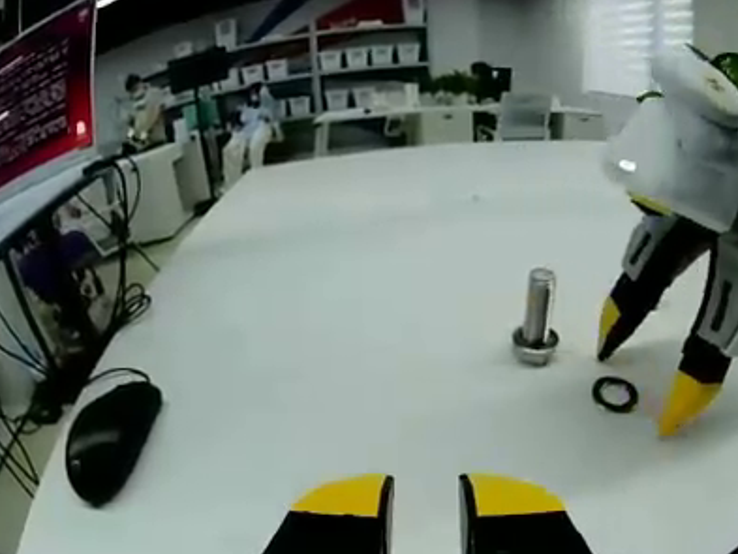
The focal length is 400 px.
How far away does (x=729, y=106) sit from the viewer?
98 mm

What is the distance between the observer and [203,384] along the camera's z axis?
29.8 cm

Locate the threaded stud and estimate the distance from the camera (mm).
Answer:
[538, 316], 260 mm

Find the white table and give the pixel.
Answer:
[340,293]

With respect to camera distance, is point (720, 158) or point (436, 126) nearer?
point (720, 158)

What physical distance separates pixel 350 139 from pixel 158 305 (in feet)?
14.450

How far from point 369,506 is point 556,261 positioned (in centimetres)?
38.9

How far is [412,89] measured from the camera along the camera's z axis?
3.292 metres

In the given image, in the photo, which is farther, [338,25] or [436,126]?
[338,25]

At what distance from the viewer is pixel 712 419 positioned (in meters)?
0.182

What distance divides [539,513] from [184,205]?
14.414 ft

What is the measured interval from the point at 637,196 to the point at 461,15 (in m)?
6.067

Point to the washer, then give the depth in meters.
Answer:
(615, 393), 0.227 meters

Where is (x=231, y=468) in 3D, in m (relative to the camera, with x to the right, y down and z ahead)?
(-0.090, 0.118, 0.221)

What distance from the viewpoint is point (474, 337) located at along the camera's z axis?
0.309m

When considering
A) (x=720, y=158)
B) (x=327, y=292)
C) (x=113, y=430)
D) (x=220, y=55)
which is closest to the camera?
(x=720, y=158)

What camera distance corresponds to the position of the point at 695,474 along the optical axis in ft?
0.507

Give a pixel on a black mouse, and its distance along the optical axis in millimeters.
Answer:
[109, 438], 218 millimeters

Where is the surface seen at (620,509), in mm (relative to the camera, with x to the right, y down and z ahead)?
(131, 124, 154)

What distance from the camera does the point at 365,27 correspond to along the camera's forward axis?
16.065ft

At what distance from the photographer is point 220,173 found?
4355 mm
